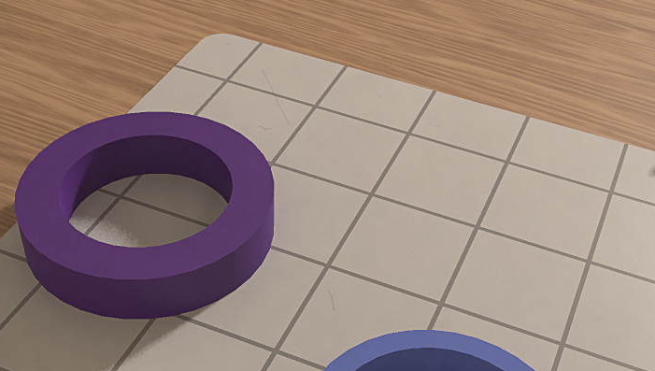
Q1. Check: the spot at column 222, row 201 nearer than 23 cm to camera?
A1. no

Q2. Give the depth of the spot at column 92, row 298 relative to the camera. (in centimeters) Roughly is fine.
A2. approximately 40 cm

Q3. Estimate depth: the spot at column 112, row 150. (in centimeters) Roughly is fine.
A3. approximately 46 cm

